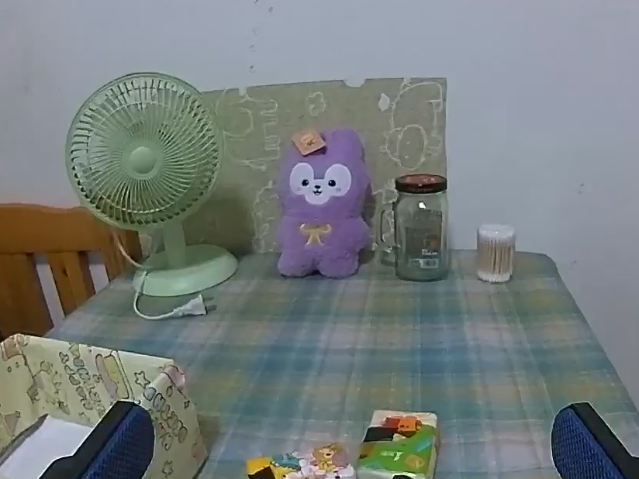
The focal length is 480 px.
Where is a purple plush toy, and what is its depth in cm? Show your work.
Position in the image: (324, 189)
Edge pixels: (324, 132), (324, 275)
Size in the image = 275 - 132 = 143 px
True size: about 21.7 cm
Depth = focal length * true size / size in the image = 480 * 21.7 / 143 = 72.8 cm
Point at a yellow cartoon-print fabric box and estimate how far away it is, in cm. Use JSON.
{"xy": [27, 378], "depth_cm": 36.3}
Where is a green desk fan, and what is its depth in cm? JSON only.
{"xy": [143, 140], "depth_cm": 55.0}
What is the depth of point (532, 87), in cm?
65.9
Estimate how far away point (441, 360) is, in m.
0.484
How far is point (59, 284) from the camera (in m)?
0.873
